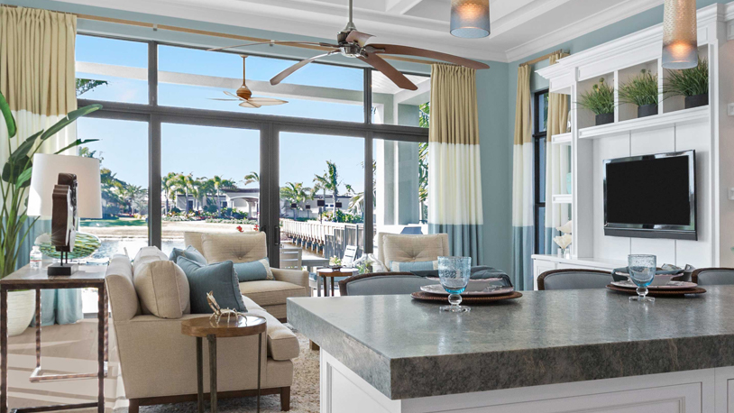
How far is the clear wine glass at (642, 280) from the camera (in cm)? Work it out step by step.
Edges: (642, 254), (642, 301)
Real size ≈ 12.7 cm
Apparent size = 301 − 254 = 47 px
Focal length ≈ 680 px
Distance from the camera = focal length × real size / apparent size = 680 × 12.7 / 47 = 183.7 cm
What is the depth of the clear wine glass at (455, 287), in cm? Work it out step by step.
Edges: (455, 256), (455, 312)
Real size ≈ 13.3 cm
Apparent size = 312 − 256 = 56 px
Distance from the camera = focal length × real size / apparent size = 680 × 13.3 / 56 = 161.5 cm
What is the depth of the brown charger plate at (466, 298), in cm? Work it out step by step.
Edges: (412, 299), (522, 296)
Real size ≈ 27.9 cm
Apparent size = √((522 − 412)² + (299 − 296)²) = 110 px
Distance from the camera = focal length × real size / apparent size = 680 × 27.9 / 110 = 172.5 cm
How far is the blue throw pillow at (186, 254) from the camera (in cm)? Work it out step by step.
Edges: (169, 255), (207, 262)
Real size ≈ 25.4 cm
Apparent size = √((207 − 169)² + (262 − 255)²) = 39 px
Distance from the camera = focal length × real size / apparent size = 680 × 25.4 / 39 = 442.9 cm
